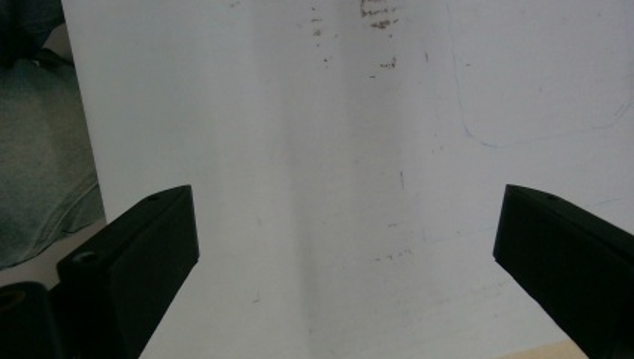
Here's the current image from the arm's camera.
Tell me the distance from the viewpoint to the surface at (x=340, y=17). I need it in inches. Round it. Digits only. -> 10
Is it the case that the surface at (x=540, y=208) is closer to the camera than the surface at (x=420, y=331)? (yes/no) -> yes
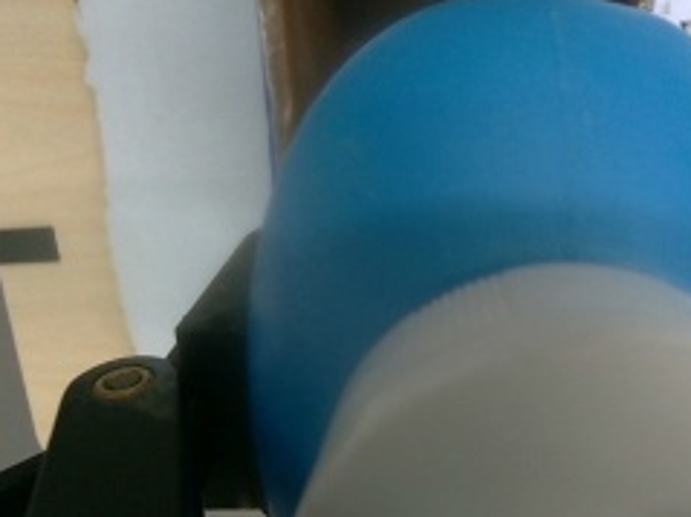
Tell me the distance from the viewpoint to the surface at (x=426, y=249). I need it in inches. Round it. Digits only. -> 3
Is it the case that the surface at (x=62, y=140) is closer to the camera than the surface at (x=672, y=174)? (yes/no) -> no
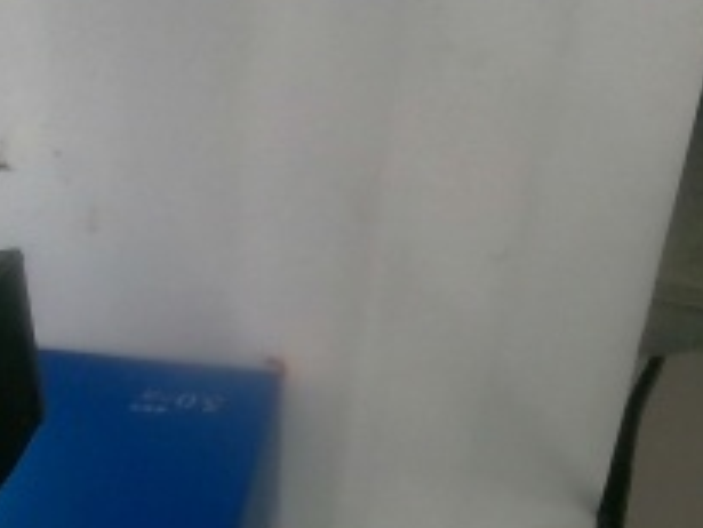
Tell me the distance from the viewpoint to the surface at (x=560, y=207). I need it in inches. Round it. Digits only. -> 11
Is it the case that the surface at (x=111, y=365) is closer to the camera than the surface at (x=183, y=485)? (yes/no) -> no
